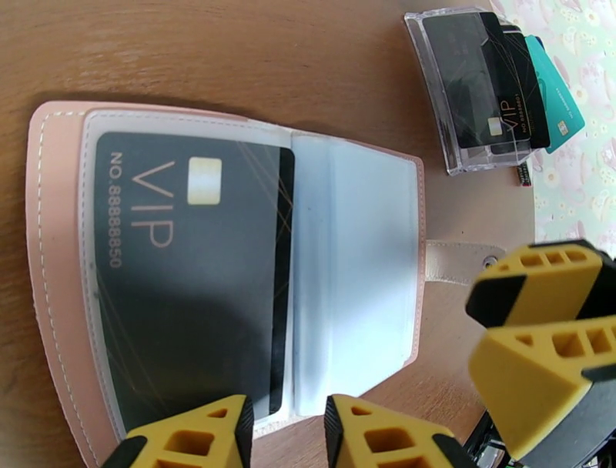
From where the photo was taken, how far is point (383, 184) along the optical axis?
0.371 feet

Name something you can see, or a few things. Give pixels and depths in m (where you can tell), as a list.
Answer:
- pink card holder (46, 253): 0.055 m
- black VIP credit card (192, 277): 0.074 m
- clear stand (477, 92)

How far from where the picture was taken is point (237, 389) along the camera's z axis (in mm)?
83

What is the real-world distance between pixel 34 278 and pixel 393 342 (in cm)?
12.8

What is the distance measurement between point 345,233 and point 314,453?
9.7 centimetres

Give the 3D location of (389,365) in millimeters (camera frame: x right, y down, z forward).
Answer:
(40, 52, 127)

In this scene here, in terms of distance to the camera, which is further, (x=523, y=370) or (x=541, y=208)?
(x=541, y=208)

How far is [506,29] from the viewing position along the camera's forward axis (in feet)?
0.456

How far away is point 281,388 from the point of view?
0.306 feet

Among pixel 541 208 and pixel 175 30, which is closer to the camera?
pixel 175 30

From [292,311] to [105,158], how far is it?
0.065m

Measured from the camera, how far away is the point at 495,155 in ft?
0.513

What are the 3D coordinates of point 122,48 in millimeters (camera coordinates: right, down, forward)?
(-45, -50, 64)

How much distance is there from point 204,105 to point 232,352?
6.7 cm

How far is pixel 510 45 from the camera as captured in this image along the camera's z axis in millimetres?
142

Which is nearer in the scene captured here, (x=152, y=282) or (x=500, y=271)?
(x=152, y=282)

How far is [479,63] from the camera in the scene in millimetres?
139

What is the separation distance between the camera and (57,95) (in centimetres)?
5.5
